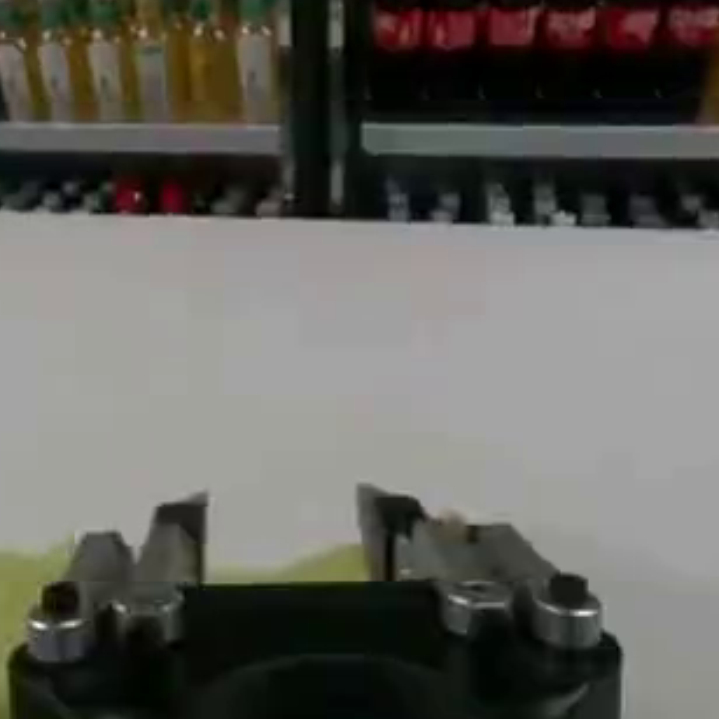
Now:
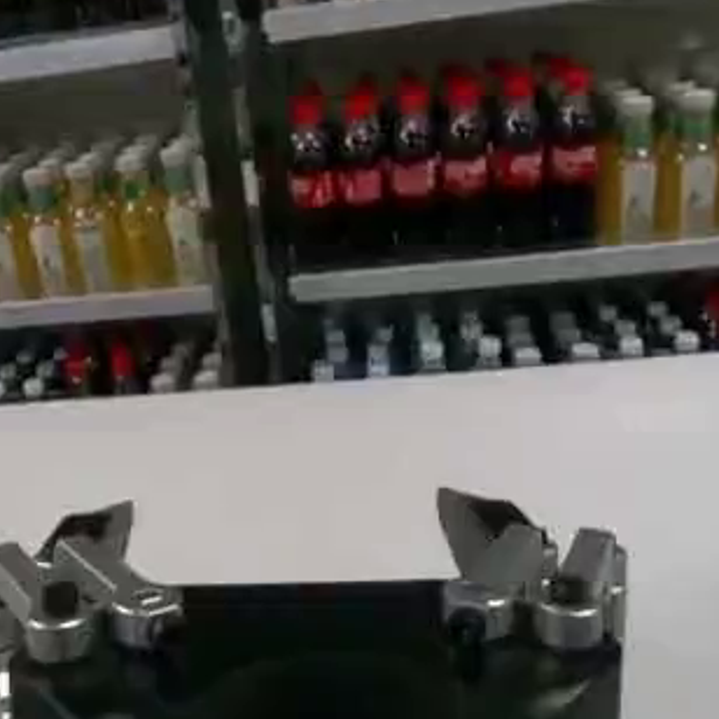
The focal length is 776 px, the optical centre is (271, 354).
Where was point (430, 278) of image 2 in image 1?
[512, 142]
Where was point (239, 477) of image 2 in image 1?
[320, 308]
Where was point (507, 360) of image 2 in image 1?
hidden
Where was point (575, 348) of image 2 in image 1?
hidden
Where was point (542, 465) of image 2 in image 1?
[653, 330]
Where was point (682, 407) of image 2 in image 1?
out of view
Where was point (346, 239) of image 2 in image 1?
[427, 89]
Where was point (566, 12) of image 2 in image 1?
out of view
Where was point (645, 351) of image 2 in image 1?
out of view
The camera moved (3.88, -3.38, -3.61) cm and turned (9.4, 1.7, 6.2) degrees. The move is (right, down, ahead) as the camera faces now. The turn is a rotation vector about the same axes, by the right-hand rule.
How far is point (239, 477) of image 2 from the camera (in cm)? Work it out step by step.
Same point in image 1: (320, 308)
Lens distortion: small
Corrected for the turn = (320, 308) rotated by (-9.4, -1.7, -6.2) degrees = (299, 432)
Parallax in x = 299 - 239 = 60 px
Pixels from centre = 299 - 271 = 28 px
Depth = (focal length · move right - pixels from centre · move ahead) / parallax = (776 · 3.88 - 28 · (-3.61)) / 60 = (3010.88 - (-101.08)) / 60 = 3111.96 / 60 = 51.9 cm
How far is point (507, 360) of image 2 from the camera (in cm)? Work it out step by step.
Same point in image 1: hidden, so can't triangulate
Depth ≈ 116.1 cm
